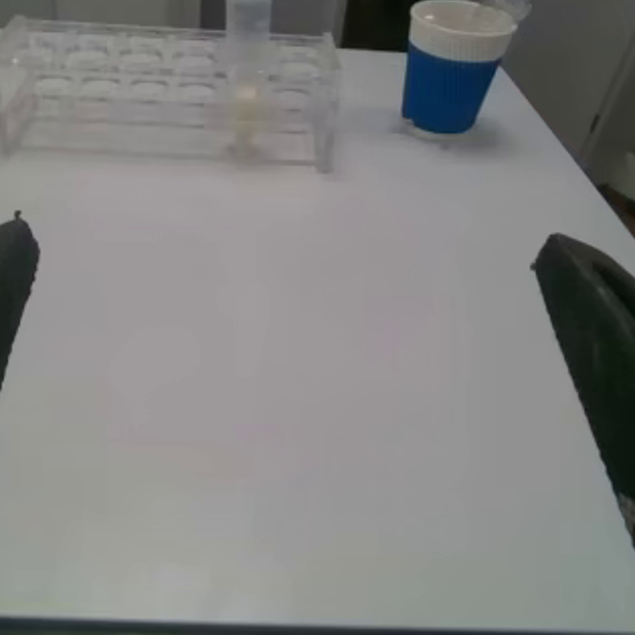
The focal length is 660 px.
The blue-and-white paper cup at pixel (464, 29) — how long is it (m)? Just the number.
0.100
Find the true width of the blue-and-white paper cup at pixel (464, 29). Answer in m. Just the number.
0.065
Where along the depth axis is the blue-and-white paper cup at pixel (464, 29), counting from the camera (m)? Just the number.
0.501
